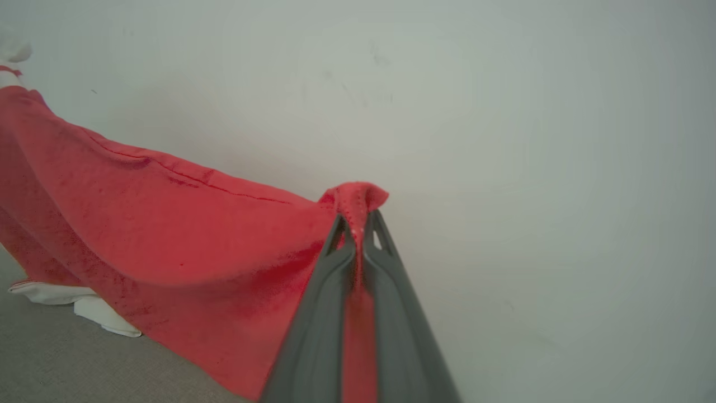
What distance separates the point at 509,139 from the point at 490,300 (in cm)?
16.7

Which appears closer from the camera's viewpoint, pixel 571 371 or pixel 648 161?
pixel 648 161

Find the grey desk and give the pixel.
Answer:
(55, 364)

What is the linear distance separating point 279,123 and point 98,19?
262 mm

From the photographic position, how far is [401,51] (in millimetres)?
221

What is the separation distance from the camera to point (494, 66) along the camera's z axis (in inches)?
8.54

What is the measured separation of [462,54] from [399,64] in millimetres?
54

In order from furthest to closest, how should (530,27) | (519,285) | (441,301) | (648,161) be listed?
(441,301)
(519,285)
(530,27)
(648,161)

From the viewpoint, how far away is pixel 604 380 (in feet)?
0.885

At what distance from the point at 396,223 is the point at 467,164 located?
0.090 metres

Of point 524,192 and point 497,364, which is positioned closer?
point 524,192

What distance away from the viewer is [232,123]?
0.969ft

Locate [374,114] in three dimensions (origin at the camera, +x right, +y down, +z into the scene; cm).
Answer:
(1.6, -7.5, 23.9)

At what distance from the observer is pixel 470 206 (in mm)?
243

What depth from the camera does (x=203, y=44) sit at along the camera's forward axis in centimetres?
26.8

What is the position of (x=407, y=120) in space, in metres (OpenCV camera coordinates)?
(0.044, -0.067, 0.232)

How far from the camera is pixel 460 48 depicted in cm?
22.6

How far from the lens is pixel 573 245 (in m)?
0.226
